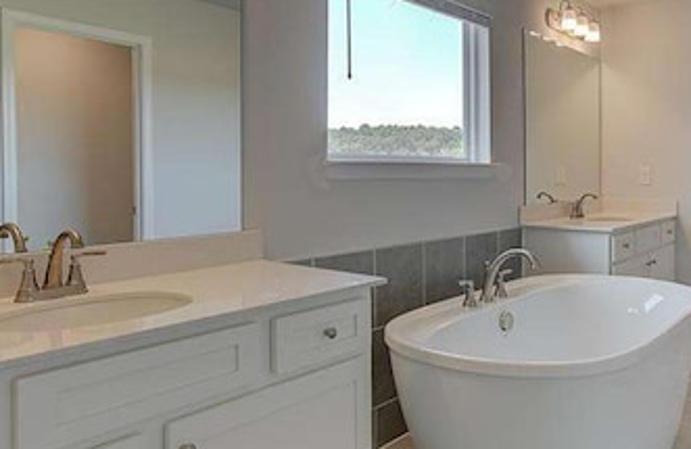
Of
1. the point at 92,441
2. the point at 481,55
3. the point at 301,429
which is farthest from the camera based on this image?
the point at 481,55

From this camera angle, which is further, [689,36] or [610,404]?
[689,36]

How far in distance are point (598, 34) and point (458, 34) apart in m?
1.60

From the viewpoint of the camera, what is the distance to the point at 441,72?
2.95 meters

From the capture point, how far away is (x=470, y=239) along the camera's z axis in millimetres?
2973

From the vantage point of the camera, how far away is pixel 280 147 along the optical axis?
7.18ft

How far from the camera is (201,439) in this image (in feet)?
4.61

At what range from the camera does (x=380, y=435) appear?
2633mm

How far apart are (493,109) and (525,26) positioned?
65 cm

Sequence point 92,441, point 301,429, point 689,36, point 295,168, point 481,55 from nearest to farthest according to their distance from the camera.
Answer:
point 92,441, point 301,429, point 295,168, point 481,55, point 689,36

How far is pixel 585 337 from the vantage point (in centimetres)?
280

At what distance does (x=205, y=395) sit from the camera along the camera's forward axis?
141cm

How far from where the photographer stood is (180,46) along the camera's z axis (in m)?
1.96

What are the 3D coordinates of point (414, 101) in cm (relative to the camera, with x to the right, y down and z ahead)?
(34, -59, 280)

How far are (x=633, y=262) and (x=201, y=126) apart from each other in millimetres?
2590

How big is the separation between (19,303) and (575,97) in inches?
135

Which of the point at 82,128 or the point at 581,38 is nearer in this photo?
the point at 82,128

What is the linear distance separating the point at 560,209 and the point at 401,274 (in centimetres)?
160

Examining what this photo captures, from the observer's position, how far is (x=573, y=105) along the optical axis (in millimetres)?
3838

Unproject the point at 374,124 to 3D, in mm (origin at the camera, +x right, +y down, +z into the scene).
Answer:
(141, -441, 2598)

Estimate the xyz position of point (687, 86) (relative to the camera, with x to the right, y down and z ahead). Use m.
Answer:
(2.37, -0.95, 3.76)

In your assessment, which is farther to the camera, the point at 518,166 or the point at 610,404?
the point at 518,166

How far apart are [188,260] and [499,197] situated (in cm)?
182
